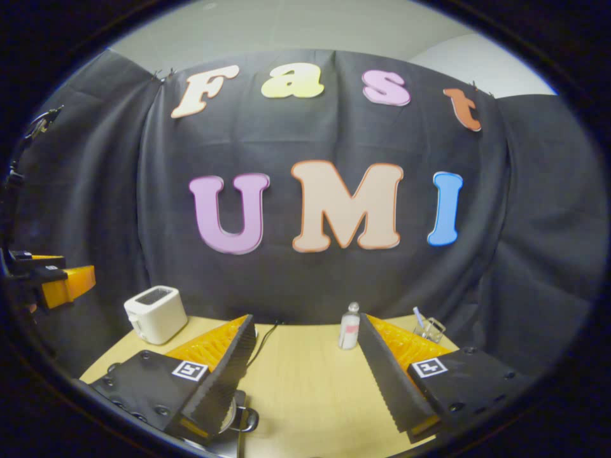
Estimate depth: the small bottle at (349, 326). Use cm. 50.9
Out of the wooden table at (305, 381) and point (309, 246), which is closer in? wooden table at (305, 381)
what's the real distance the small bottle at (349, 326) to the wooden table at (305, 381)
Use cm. 22.1
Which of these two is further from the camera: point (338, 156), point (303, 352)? point (338, 156)
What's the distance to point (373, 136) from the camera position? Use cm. 62.4
